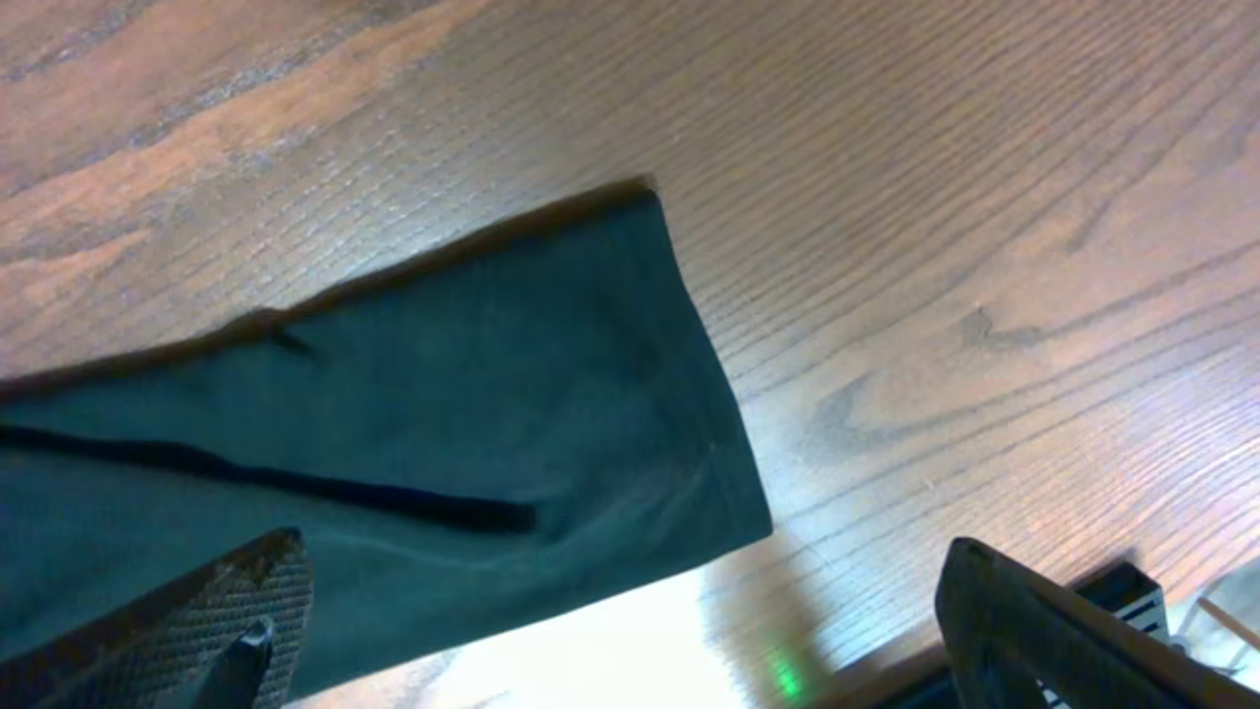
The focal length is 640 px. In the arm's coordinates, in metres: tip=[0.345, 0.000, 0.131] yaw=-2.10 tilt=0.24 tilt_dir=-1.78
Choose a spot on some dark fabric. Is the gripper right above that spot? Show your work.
Dark fabric: pixel (479, 424)
Going straight down, the gripper lands at: (534, 313)
Offset right in the image ~ -0.023 m
Offset up in the image ~ -0.042 m
Image right, in the arm's axes = (cos(yaw), sin(yaw)) = (cos(-2.10), sin(-2.10)) = (-0.505, -0.863)
Image up, in the arm's axes = (-sin(yaw), cos(yaw)) = (0.863, -0.505)
Move = offset right * image right + offset up * image up = -0.023 * (-0.505, -0.863) + (-0.042) * (0.863, -0.505) = (-0.025, 0.041) m
Goal = tip + move = (0.345, 0.000) + (-0.025, 0.041) = (0.320, 0.041) m
Distance to move = sqrt((-0.025)**2 + 0.041**2) = 0.048 m
Lined up (within 0.02 m)? 0.048 >= 0.02, so no
